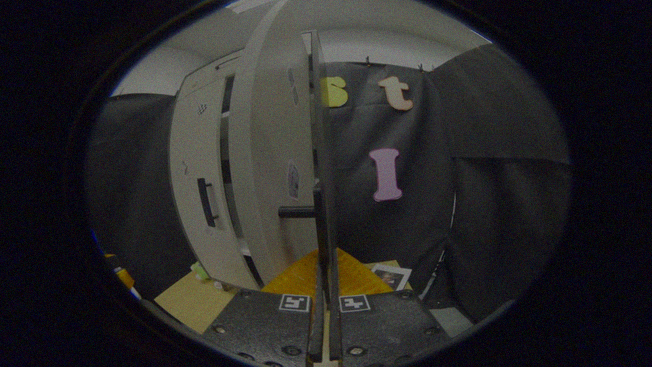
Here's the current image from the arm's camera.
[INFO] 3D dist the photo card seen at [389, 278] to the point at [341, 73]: 1.269 metres
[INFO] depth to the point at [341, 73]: 0.812 metres
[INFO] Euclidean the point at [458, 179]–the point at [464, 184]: 0.055 metres
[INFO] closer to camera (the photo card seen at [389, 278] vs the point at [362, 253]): The photo card seen at [389, 278]
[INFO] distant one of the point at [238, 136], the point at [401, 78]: The point at [401, 78]
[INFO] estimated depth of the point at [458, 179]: 0.757 metres
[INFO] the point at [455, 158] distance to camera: 0.759 metres
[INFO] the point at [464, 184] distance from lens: 0.725 metres
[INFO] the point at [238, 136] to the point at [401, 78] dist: 1.158 metres
